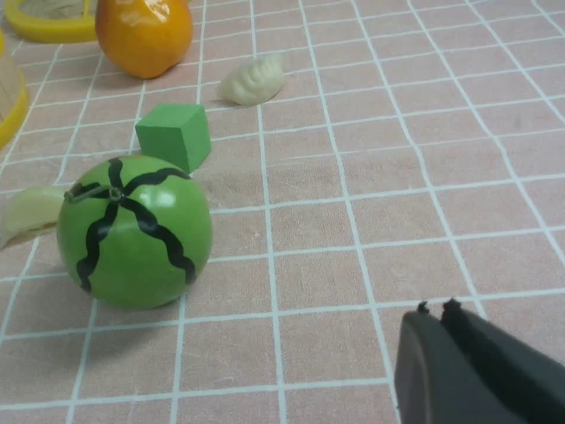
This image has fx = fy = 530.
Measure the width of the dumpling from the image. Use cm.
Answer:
around 3.1 centimetres
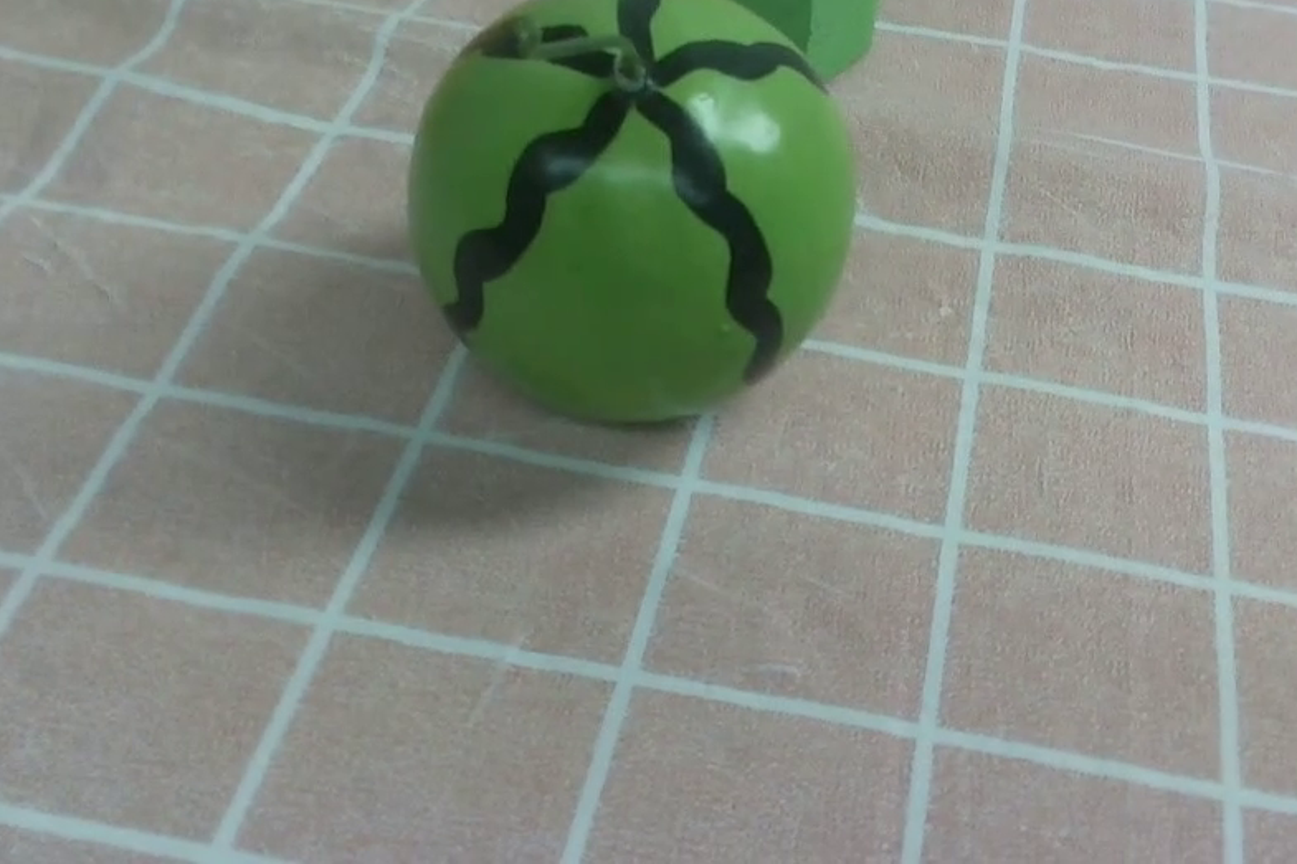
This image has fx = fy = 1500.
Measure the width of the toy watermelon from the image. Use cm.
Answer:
around 7.2 centimetres
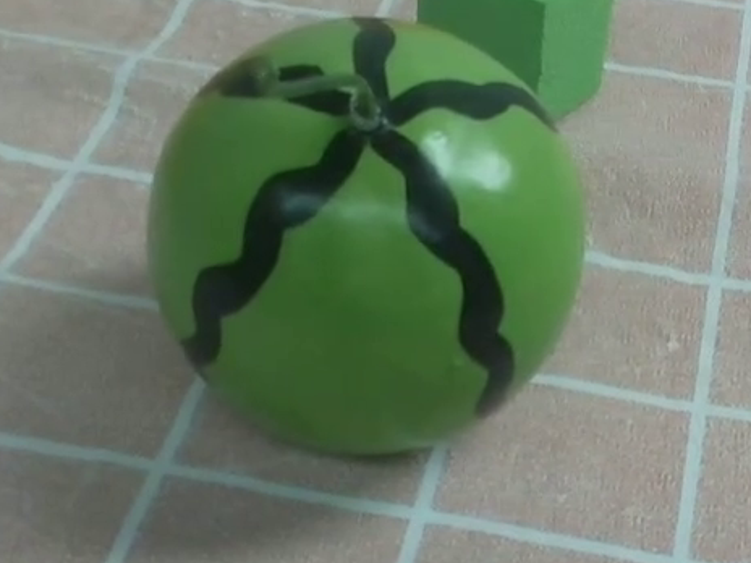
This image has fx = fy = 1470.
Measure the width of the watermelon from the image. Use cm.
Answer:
around 7.2 centimetres
